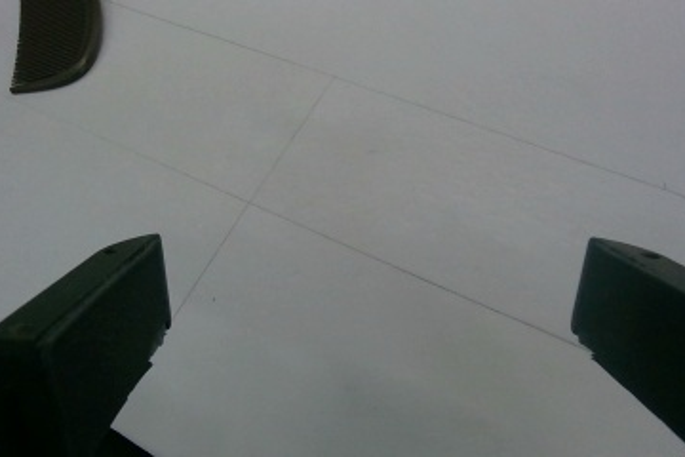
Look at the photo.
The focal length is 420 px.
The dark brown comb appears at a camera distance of 0.249m.
